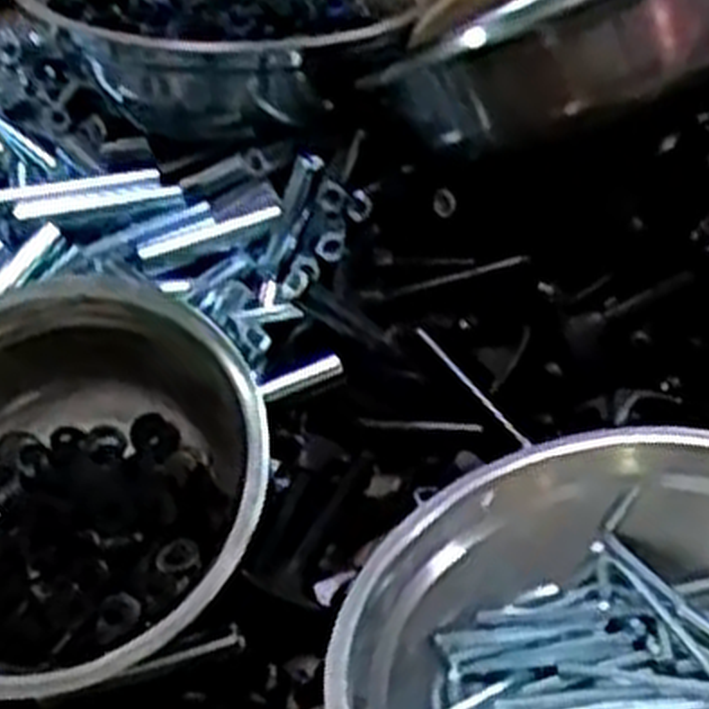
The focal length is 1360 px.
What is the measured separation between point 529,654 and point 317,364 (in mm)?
184

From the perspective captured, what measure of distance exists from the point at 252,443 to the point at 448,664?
0.120 m

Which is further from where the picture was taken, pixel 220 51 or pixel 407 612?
pixel 220 51

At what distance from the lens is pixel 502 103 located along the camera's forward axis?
0.685m

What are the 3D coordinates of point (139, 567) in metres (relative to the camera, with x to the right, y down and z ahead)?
(-0.093, 0.092, 0.590)

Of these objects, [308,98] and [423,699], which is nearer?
[423,699]

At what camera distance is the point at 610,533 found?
550 millimetres

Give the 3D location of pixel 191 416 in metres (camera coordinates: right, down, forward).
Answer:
(-0.075, 0.029, 0.634)

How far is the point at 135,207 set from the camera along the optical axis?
0.754m

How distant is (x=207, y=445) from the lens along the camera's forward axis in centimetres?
62.0

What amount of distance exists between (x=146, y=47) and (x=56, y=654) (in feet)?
1.243

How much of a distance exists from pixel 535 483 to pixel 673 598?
0.241ft

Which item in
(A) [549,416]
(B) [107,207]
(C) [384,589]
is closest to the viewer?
(C) [384,589]

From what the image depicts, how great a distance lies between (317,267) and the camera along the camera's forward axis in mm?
719

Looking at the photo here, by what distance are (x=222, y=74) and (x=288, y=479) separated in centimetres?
27.3

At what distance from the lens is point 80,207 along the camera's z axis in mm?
749

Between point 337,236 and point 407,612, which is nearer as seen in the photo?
point 407,612

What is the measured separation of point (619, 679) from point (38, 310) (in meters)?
0.311

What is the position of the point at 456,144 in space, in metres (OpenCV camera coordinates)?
(0.053, -0.108, 0.717)

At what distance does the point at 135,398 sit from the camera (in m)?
0.648

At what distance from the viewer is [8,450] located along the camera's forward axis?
2.085 ft

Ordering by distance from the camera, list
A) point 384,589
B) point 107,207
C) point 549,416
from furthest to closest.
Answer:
point 107,207 > point 549,416 > point 384,589

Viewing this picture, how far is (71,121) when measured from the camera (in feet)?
2.741
